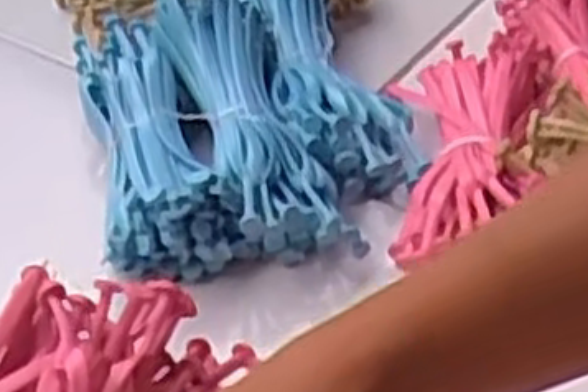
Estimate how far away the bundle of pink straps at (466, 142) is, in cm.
74.9
